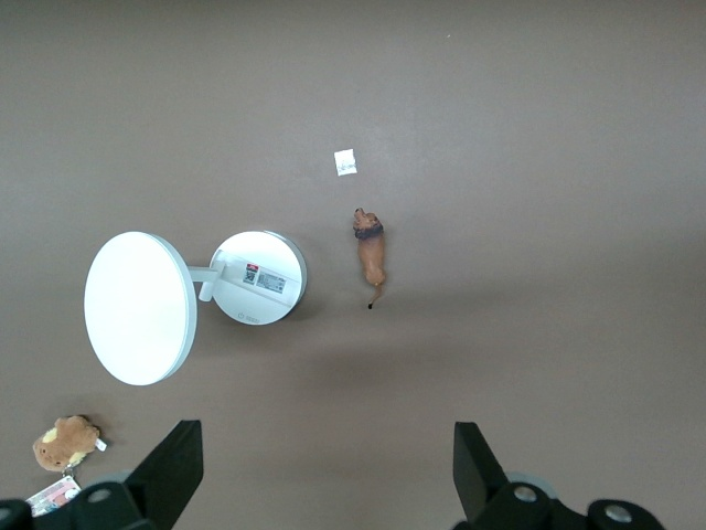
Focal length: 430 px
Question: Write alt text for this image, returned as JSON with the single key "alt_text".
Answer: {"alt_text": "A white stand, a small brown animal figure, a plush toy with a tag and a scrap of white paper on a grey-brown surface, with black gripper fingers in view."}

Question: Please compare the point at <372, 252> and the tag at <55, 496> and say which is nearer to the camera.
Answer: the point at <372, 252>

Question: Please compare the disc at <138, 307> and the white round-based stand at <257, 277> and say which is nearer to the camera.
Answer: the disc

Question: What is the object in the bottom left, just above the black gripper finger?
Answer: It is a small brown plush toy with a printed tag attached.

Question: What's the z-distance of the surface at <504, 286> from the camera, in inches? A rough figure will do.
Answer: about 22 in

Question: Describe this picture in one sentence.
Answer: A white stand with two round discs, a small brown animal figure, a brown plush with a tag and a small white piece of paper are spread out on a plain grey-brown surface, with black gripper fingers at the bottom edge.

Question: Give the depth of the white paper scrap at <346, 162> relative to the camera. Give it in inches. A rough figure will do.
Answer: about 21 in

